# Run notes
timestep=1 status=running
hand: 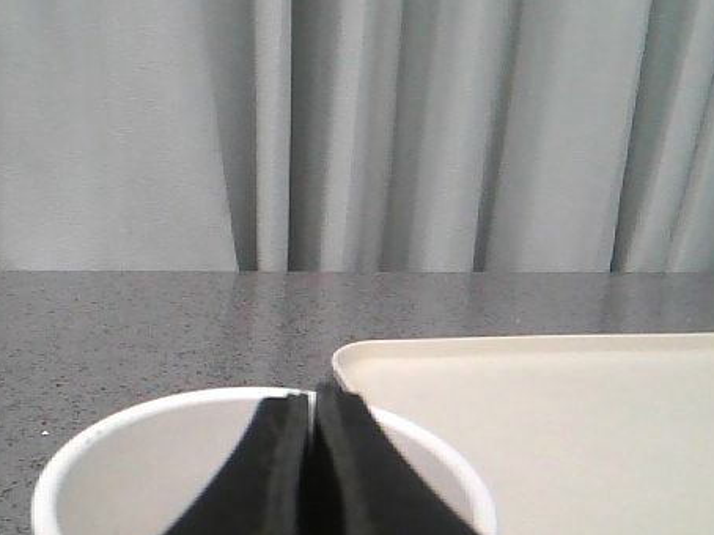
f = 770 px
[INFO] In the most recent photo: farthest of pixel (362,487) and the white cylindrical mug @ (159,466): white cylindrical mug @ (159,466)
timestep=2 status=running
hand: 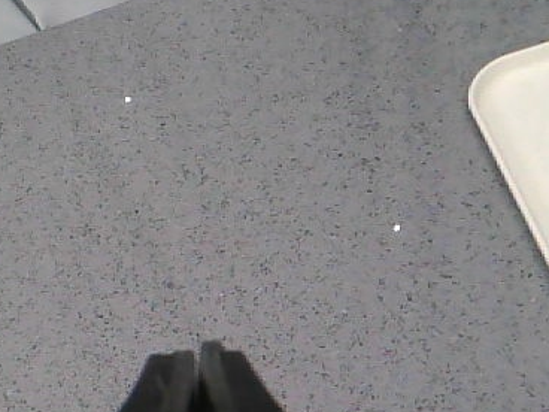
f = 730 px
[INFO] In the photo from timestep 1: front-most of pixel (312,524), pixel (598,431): pixel (312,524)
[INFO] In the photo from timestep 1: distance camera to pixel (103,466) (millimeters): 173
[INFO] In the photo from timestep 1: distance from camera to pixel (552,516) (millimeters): 320
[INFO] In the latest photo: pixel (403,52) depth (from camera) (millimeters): 530
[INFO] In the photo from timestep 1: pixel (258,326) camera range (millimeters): 512
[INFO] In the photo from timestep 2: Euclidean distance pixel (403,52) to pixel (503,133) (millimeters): 101
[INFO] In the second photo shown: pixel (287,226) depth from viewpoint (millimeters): 467
